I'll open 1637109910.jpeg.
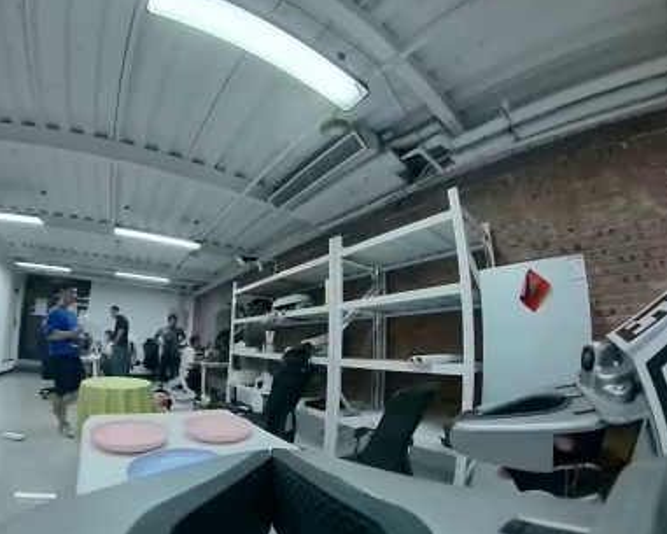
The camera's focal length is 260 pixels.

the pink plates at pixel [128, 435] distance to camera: 54 cm
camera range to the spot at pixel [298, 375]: 183 cm
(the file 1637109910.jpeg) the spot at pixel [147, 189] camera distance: 272 cm
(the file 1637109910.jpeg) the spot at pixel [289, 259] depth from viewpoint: 386 cm
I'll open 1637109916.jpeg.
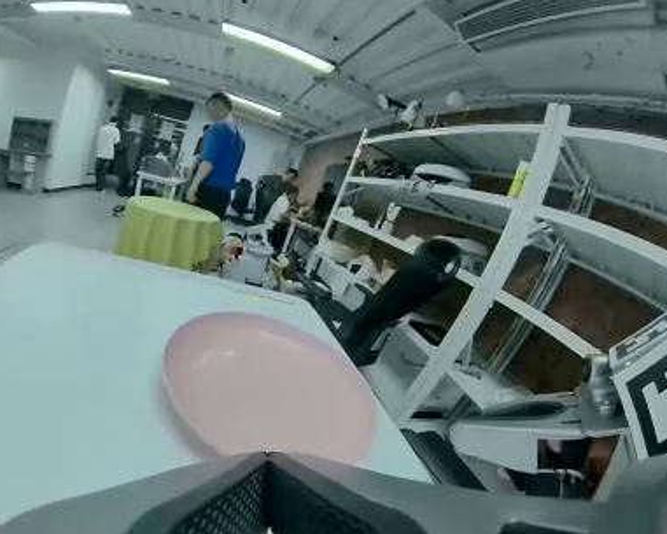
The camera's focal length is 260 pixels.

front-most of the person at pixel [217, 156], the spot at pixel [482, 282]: the spot at pixel [482, 282]
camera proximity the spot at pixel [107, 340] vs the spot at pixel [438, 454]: the spot at pixel [107, 340]
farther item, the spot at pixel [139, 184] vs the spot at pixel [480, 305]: the spot at pixel [139, 184]
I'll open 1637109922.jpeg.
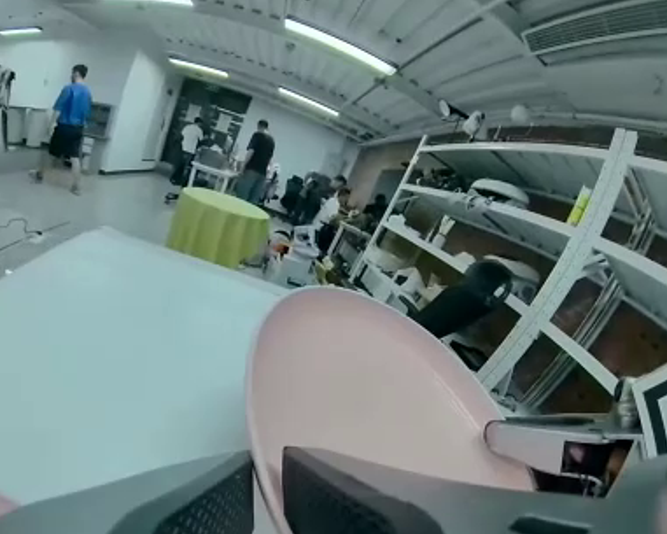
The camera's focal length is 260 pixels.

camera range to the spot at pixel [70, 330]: 20 cm
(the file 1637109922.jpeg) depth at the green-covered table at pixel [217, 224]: 144 cm
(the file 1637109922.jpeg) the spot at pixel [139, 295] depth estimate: 31 cm
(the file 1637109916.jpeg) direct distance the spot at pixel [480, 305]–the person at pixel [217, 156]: 196 cm
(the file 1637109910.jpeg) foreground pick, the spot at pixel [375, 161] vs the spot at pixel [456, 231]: the spot at pixel [456, 231]
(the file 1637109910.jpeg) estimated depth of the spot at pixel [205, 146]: 226 cm
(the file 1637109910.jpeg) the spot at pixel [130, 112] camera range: 168 cm
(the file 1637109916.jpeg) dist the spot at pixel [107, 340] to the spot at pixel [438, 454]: 108 cm
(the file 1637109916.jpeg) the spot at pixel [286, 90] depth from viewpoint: 454 cm
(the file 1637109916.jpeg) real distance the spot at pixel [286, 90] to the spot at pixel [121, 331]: 547 cm
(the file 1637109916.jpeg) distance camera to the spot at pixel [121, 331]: 25 cm
